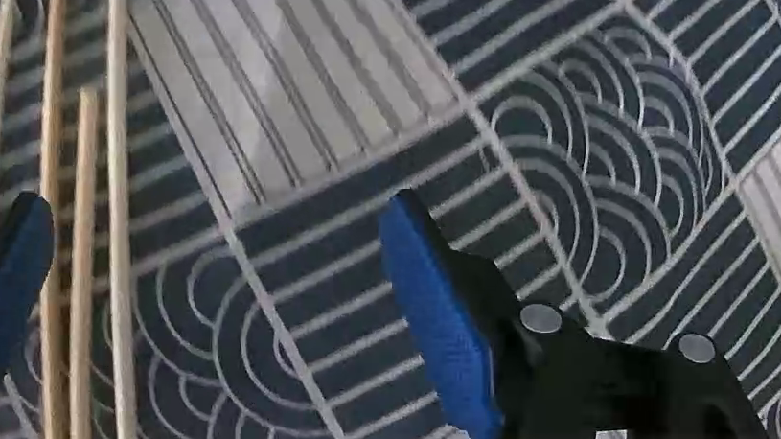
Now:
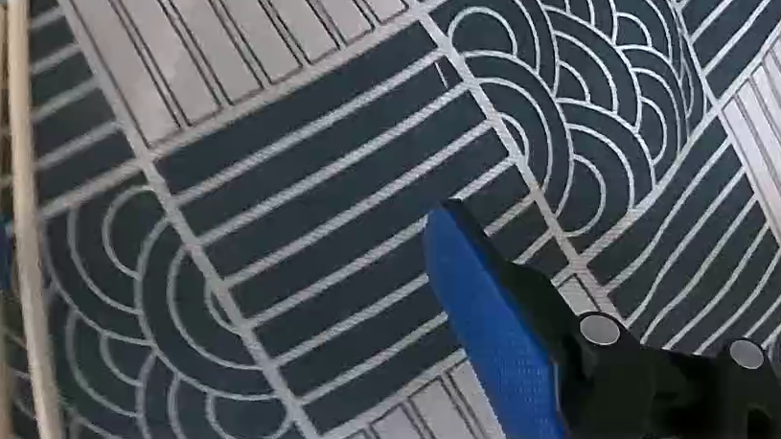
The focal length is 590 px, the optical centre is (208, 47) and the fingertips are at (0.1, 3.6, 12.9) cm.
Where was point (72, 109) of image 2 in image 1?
[164, 181]
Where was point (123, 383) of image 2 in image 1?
[196, 418]
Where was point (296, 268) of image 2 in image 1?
[352, 324]
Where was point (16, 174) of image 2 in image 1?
[112, 235]
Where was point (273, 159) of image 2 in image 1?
[337, 230]
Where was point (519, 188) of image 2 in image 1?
[548, 258]
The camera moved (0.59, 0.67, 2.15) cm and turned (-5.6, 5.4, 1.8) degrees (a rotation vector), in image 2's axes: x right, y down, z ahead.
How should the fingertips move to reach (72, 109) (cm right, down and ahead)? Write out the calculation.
In image 1: (164, 181)
Lens distortion: small
Corrected for the turn = (164, 181) rotated by (5.6, -5.4, -1.8) degrees = (112, 125)
Disparity in x = 112 - 72 = 40 px
Pixels from centre = 112 - 208 = -96 px
Depth = (focal length * move right - pixels from centre * move ahead) / disparity = (590 * 0.59 - (-96) * 2.15) / 40 = (348.1 - (-206.4)) / 40 = 554.5 / 40 = 13.9 cm
Right of the camera = (x - centre x) * depth / focal length = (72 - 208) * 13.9 / 590 = -3.2 cm
Down from the camera = (y - centre y) * depth / focal length = (109 - 47) * 13.9 / 590 = 1.5 cm
From the fingertips = (right, down, depth) - fingertips = (-3.2, 1.5, 13.9) - (0.1, 3.6, 12.9) = (-3.3, -2.1, 1.0) cm
If I closed now, would that point be between the fingertips? no
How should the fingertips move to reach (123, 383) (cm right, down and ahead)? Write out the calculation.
In image 1: (196, 418)
Lens distortion: too large to triangulate
Estimated depth ~ 11.2 cm
Right of the camera ~ -1.9 cm
Down from the camera ~ 7.3 cm
From the fingertips = (right, down, depth) - fingertips = (-1.9, 7.3, 11.2) - (0.1, 3.6, 12.9) = (-2.0, 3.7, -1.7) cm
If I closed now, would that point be between the fingertips? no
